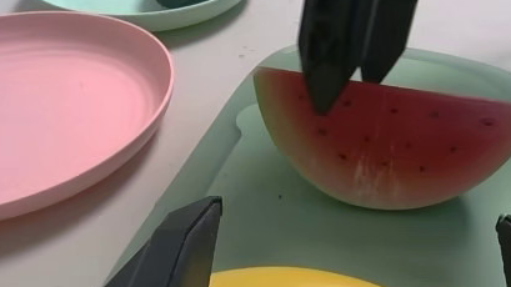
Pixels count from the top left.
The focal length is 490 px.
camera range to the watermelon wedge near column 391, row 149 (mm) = 226
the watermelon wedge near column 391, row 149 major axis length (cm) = 11
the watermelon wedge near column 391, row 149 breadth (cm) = 6
